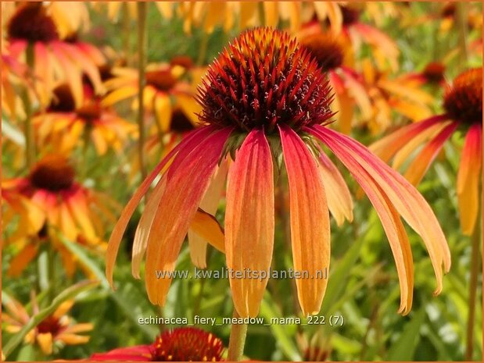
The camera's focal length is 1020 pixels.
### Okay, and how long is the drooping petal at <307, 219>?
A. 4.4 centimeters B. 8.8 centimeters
A. 4.4 centimeters

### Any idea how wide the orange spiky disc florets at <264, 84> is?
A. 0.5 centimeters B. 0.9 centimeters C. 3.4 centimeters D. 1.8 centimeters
C. 3.4 centimeters

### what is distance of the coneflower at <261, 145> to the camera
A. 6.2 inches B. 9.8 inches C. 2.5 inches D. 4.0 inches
B. 9.8 inches

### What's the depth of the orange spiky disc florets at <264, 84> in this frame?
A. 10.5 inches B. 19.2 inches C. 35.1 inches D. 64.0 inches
A. 10.5 inches

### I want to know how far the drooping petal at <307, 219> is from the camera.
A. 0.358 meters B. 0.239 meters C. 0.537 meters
B. 0.239 meters

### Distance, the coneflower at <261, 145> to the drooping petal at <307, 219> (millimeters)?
23 millimeters

